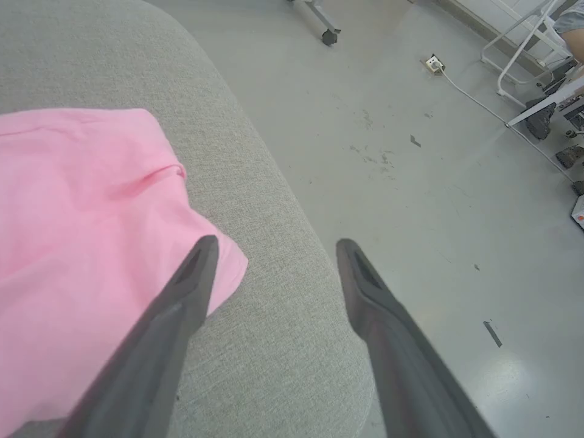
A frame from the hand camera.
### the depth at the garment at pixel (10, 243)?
Roughly 13 centimetres.

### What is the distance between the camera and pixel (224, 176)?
Roughly 23 centimetres.

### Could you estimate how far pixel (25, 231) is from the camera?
Roughly 14 centimetres.

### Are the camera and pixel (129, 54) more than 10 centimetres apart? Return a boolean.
True

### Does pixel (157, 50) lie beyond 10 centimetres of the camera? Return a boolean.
True

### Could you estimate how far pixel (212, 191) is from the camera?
Roughly 22 centimetres.

